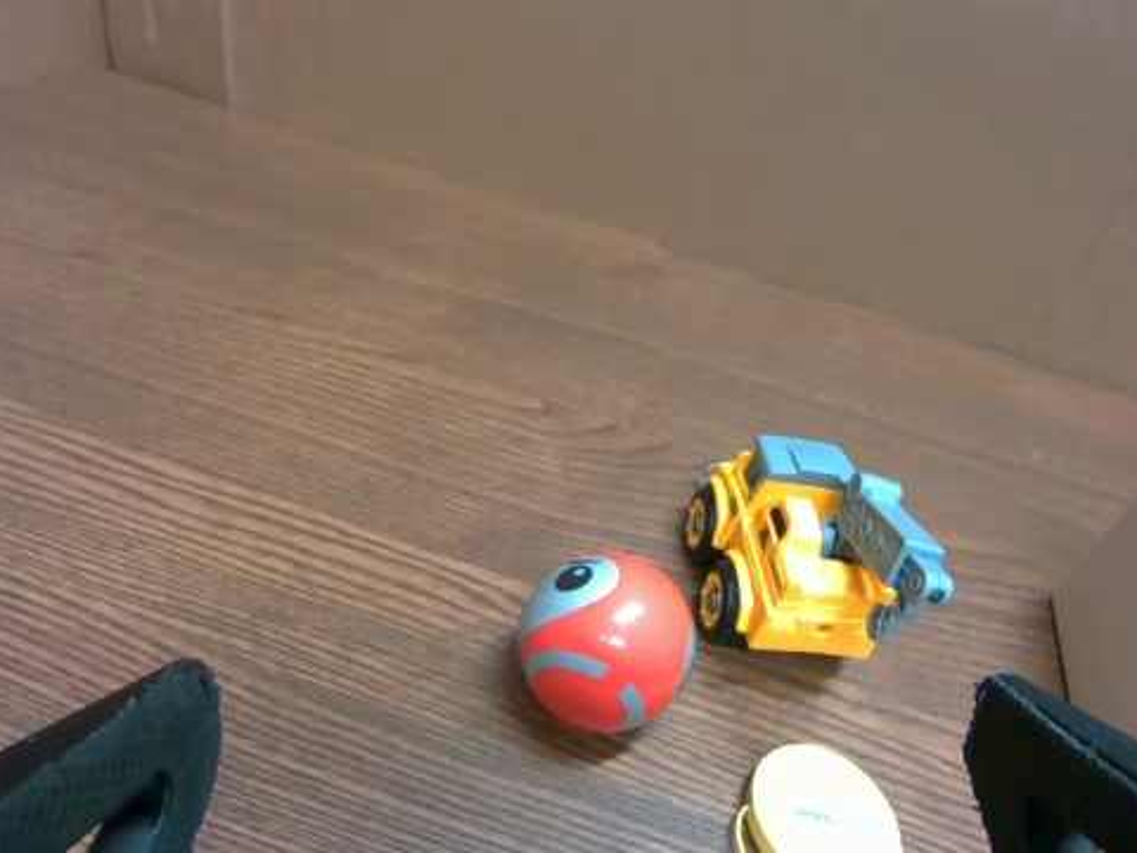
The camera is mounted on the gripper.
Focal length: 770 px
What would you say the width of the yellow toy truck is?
8.3cm
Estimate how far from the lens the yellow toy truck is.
27.7cm
